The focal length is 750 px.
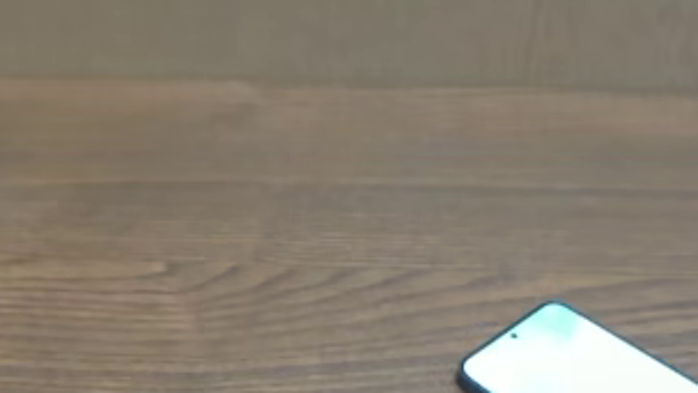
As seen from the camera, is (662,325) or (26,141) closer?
(662,325)

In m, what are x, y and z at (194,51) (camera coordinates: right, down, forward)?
(-0.130, -0.120, 0.608)

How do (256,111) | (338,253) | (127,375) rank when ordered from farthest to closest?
(256,111), (338,253), (127,375)

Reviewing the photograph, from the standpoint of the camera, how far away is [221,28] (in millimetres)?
600

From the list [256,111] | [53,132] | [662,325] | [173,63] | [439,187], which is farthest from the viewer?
[173,63]

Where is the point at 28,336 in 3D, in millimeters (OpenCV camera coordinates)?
(-155, 68, 349)

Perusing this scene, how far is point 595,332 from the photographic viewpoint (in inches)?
14.28

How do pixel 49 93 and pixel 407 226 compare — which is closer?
pixel 407 226

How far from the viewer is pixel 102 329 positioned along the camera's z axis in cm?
35.5

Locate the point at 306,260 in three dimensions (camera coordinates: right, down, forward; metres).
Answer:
(-0.025, 0.035, 0.411)

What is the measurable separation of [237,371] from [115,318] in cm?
7.3

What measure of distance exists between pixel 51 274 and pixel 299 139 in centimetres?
21.0

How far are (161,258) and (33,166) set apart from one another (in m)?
0.15

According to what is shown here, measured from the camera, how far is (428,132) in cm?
55.2

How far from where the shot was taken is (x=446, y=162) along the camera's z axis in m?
0.52

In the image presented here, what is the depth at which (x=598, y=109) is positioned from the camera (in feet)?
1.96

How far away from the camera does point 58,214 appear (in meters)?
0.44

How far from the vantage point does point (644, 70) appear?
631 mm

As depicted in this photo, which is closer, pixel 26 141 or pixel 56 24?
pixel 26 141

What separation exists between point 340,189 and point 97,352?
193 millimetres

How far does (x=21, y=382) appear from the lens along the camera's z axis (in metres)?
0.32

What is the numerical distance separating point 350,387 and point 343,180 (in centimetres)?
18.1

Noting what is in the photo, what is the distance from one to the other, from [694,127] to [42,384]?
19.11 inches
